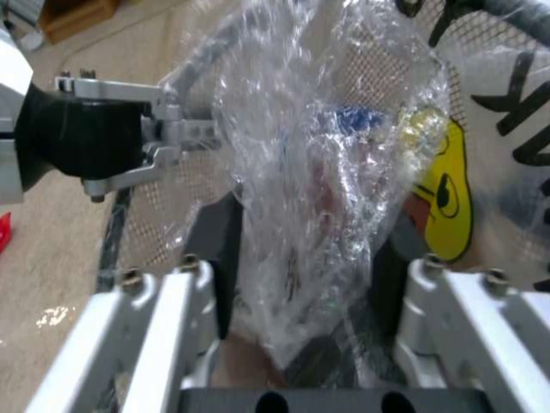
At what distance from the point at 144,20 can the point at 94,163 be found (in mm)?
1613

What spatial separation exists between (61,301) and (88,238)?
0.435 ft

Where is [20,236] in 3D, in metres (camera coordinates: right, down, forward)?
(-0.752, 0.065, 0.819)

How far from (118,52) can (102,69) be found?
104 millimetres

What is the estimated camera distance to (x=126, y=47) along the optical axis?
1.32 m

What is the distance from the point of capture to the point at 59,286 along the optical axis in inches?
26.60

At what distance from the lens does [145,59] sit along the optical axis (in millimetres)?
1197

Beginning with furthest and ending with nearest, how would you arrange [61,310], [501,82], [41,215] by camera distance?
[41,215] > [61,310] > [501,82]

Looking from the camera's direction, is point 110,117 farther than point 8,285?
No

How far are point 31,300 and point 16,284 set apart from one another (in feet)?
0.29

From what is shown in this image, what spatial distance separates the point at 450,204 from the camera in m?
0.17

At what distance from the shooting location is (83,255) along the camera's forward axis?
0.71m

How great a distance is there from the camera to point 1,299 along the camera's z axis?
2.323ft

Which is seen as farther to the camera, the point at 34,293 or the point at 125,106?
the point at 34,293

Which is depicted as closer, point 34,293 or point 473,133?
point 473,133

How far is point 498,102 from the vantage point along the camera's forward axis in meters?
0.14

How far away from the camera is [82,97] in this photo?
0.14 metres

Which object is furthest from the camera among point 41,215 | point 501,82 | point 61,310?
point 41,215

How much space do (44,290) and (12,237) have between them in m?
0.27

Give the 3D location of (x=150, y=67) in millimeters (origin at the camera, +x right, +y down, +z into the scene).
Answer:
(-511, -429, 1141)

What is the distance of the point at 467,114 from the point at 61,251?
903mm

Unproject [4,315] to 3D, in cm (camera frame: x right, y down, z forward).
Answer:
(-65.7, 19.8, 67.5)

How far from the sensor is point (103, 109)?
0.435ft
